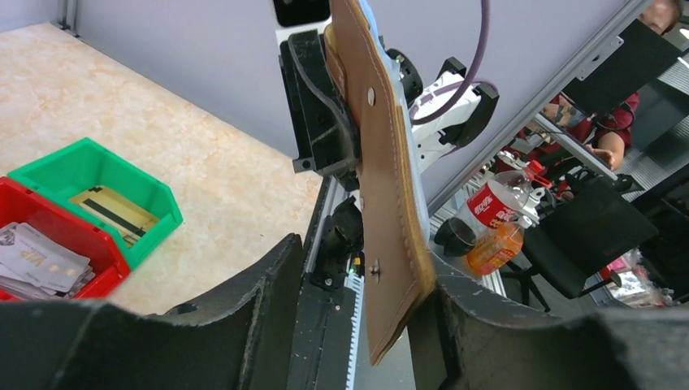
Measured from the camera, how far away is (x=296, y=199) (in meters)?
0.812

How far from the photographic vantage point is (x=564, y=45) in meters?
0.743

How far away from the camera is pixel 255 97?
0.889 m

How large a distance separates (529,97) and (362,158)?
79.3 centimetres

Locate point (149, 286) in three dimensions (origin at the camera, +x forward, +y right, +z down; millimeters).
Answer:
(506, -291, 133)

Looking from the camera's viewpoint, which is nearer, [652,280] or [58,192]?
[58,192]

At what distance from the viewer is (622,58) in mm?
837

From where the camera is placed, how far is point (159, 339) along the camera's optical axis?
4.7 centimetres

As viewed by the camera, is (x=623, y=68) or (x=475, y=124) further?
(x=623, y=68)

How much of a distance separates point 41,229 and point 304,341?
399 millimetres

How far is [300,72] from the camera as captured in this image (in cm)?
22.9

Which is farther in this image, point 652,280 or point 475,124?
point 652,280

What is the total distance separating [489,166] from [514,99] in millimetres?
610

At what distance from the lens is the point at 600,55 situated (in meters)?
0.807

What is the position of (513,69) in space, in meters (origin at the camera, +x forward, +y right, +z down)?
(0.783, 0.366, -0.282)

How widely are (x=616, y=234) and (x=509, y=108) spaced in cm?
223.2

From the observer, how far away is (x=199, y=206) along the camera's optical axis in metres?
0.649
